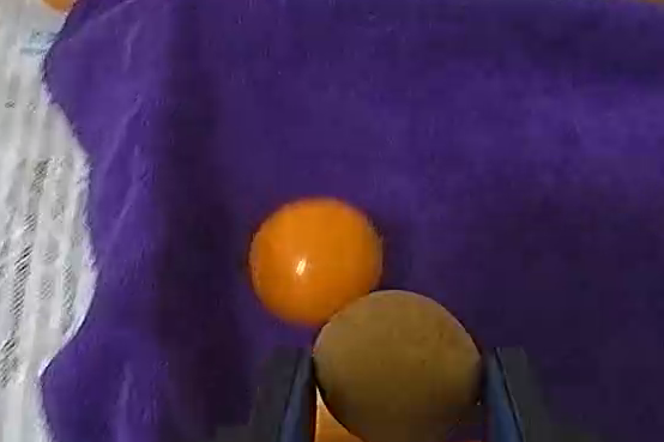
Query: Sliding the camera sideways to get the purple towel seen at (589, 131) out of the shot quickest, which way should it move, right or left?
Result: Left.
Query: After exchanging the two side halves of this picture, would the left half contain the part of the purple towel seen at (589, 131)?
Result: Yes.
